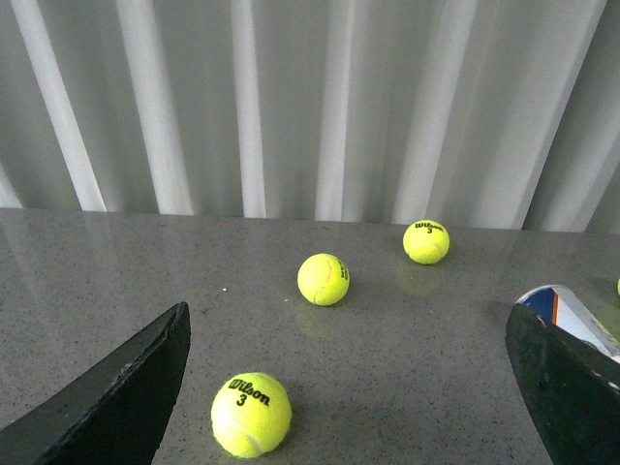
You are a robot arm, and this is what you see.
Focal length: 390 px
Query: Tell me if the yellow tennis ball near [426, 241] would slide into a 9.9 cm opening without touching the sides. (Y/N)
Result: Y
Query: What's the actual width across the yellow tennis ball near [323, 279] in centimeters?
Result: 6.6 cm
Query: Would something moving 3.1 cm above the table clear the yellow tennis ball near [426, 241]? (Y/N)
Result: N
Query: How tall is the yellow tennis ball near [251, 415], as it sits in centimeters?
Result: 6.0 cm
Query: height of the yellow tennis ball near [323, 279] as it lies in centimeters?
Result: 6.3 cm
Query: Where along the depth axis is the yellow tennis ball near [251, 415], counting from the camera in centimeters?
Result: 31.0 cm
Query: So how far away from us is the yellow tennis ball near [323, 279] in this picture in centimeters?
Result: 47.7 cm
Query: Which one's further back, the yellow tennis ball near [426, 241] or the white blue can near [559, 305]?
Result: the yellow tennis ball
